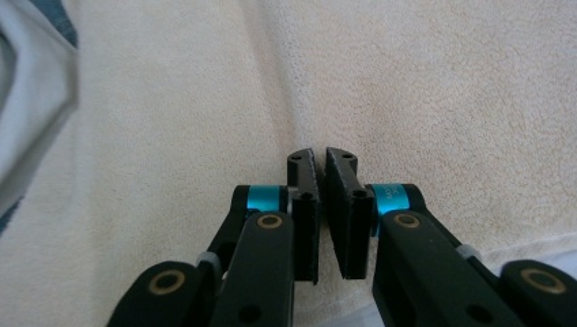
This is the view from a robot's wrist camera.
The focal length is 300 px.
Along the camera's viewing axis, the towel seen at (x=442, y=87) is 155 millimetres out.
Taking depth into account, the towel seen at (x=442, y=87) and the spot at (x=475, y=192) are 60 millimetres apart.
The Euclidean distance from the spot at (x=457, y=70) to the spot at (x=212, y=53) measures 138 millimetres.
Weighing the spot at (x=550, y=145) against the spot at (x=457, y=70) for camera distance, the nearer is the spot at (x=550, y=145).
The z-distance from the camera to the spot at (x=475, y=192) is 125 millimetres.
